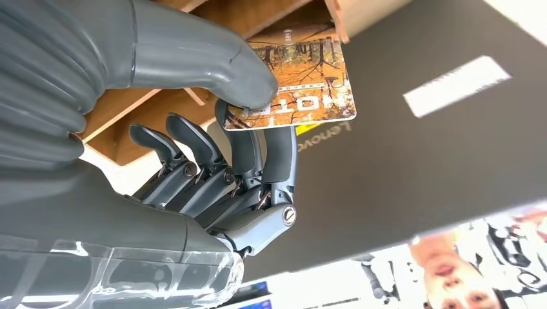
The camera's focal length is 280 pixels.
Comparing point [259, 260] with point [418, 155], the nearer to the camera is point [418, 155].
The range from the camera to point [533, 185] is 0.148 meters.
The direct distance between point [484, 188] and point [418, 155] works out to 0.044 meters.
Point [533, 185] lies at a distance from point [480, 191] of about 0.023 meters.
